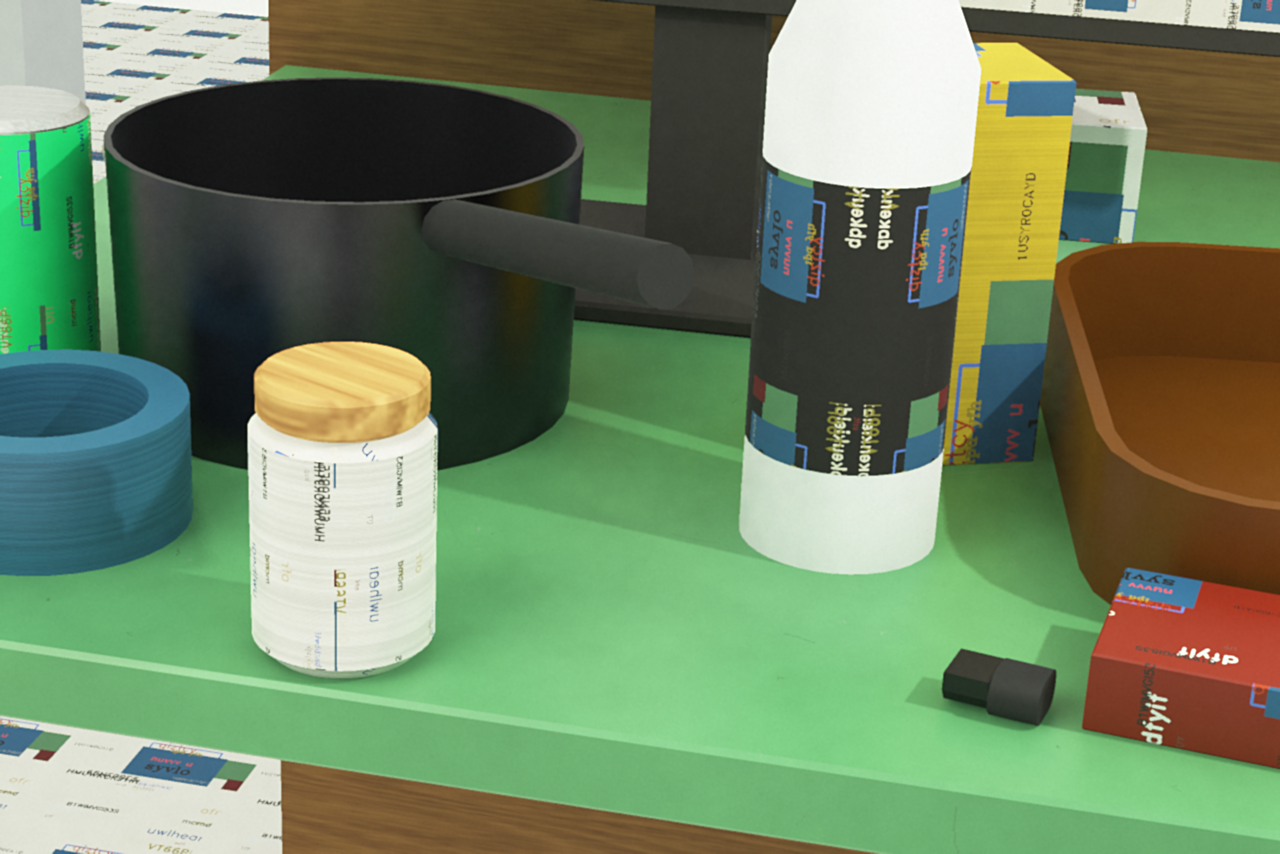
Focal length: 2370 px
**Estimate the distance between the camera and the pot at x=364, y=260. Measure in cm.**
91.4

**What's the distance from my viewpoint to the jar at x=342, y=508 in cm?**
76.5

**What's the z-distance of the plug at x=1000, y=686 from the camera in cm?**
78.2

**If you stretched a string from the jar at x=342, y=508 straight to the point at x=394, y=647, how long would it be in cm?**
5.6

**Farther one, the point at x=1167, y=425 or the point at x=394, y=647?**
point at x=1167, y=425

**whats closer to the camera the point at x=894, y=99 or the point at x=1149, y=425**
point at x=894, y=99

